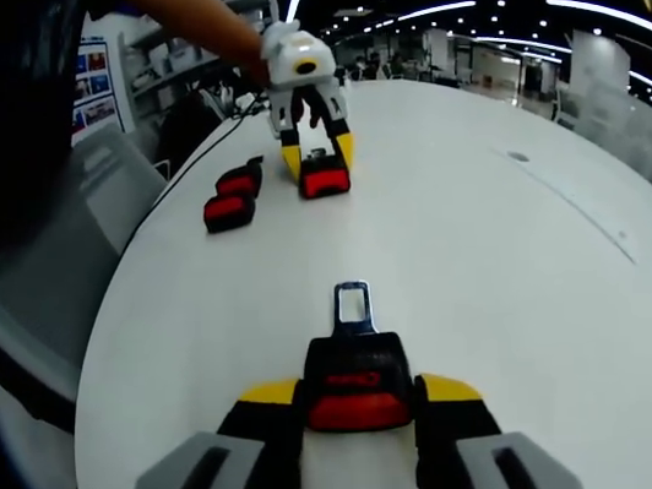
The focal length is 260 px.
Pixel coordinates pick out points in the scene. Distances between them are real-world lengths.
Operator: Can you estimate how far pixel 374,48 is from pixel 512,253?
Robot: 706.0 centimeters
Operator: Does pixel 548,369 lie farther from the camera than pixel 243,324?
Robot: No
Operator: Note to self: check how much farther pixel 477,166 is from the camera than pixel 512,253.
Robot: 12.7 centimeters
